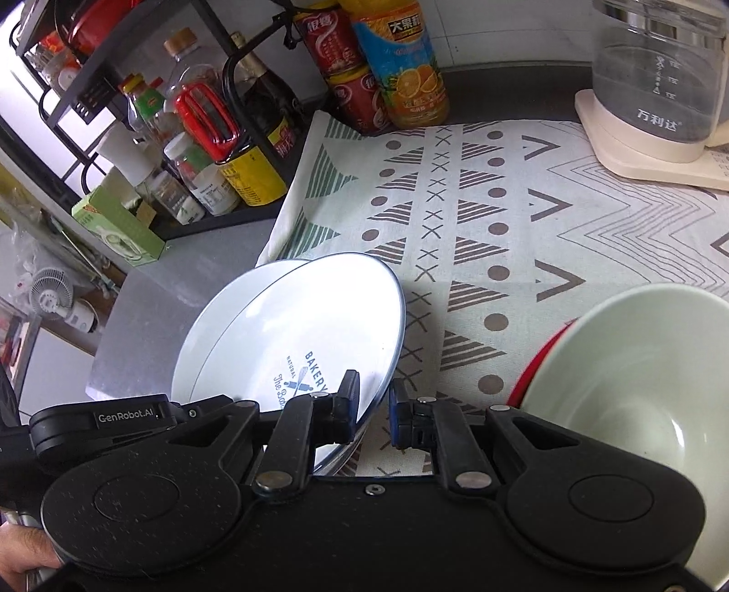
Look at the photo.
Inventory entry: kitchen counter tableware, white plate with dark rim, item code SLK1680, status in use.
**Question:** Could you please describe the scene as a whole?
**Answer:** A black gripper is positioned at a white plate with a dark rim above a counter partly covered by a geometric-patterned cloth. A pale bowl stands to the right, while drinks and a glass vessel are arranged along the back. A black rack holding bottles and jars stands at the upper left.

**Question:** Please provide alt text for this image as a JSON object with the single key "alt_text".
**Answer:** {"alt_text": "A black gripper at a white plate on a kitchen counter with a patterned cloth, a pale bowl and assorted bottles."}

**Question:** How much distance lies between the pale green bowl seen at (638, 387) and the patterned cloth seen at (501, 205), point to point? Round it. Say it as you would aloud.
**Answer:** Twenty centimetres

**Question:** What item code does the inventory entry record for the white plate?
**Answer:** The item code recorded for the white plate is SLK1680.

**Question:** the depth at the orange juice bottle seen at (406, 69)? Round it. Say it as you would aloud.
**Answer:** Thirty-one centimetres

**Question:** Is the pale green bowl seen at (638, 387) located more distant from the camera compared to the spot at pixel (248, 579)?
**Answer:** Yes

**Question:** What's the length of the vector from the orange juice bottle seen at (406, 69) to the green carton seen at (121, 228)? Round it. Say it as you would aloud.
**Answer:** Forty-six centimetres

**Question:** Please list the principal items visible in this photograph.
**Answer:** The photograph shows a black gripper, white plates, a pale bowl, a patterned cloth, a drink bottle, red cans, a glass kettle or jug on a cream base, and a black rack of bottles and jars.

